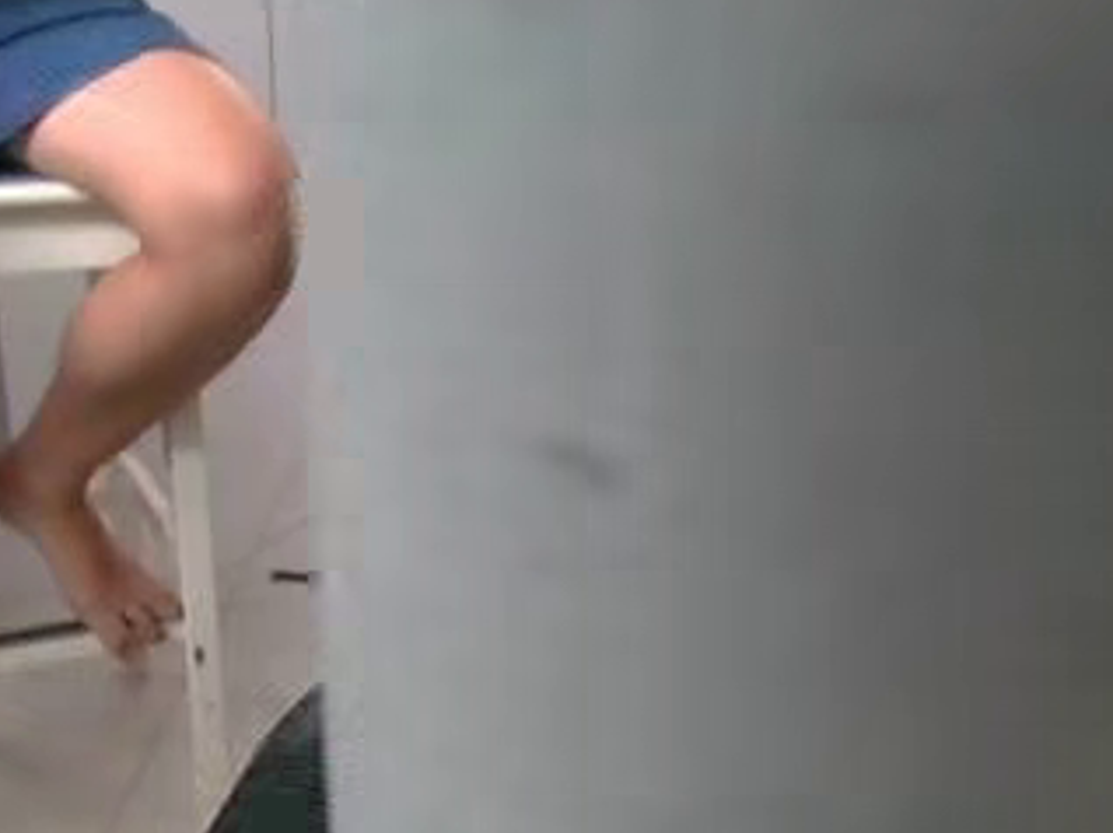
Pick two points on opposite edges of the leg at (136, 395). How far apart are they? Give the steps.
True span ≈ 50.0 cm
Endpoints: (108, 647), (176, 52)
Apparent span = √((176 - 108)² + (647 - 52)²) = 599 px
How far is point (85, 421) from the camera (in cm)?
110.8
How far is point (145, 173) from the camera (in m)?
1.021
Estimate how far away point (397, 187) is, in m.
0.053
